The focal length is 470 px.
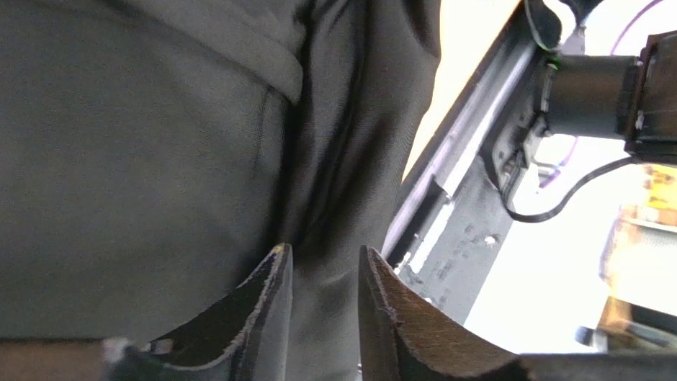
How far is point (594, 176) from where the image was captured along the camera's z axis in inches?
13.75

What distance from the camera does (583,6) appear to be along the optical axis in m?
0.39

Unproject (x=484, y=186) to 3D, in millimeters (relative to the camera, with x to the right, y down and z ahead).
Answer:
(107, -3, 345)

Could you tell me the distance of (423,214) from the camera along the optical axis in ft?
0.96

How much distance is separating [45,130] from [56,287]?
45 millimetres

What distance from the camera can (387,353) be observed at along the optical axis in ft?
0.25

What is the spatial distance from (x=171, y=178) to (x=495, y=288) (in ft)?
1.05

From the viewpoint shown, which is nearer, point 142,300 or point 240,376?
point 240,376

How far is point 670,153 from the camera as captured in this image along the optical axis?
305 mm

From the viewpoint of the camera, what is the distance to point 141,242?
0.488 feet

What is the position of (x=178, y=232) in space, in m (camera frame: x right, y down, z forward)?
(-0.055, 0.015, 0.159)

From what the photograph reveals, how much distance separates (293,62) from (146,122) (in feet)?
0.21

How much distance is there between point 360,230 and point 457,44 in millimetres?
150

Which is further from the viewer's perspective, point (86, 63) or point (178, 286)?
point (178, 286)

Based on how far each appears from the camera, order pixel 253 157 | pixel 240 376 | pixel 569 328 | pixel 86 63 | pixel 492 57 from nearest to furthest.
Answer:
pixel 240 376, pixel 86 63, pixel 253 157, pixel 492 57, pixel 569 328

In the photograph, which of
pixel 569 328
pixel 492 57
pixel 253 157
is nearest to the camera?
pixel 253 157

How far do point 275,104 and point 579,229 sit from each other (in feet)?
1.76

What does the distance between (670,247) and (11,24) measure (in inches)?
152.84

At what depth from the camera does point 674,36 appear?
0.30 metres

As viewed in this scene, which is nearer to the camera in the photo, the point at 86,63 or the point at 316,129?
the point at 86,63

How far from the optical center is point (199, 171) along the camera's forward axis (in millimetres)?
161

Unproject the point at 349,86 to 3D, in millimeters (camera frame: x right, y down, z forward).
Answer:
(4, -44, 198)

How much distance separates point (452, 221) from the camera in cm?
31.8
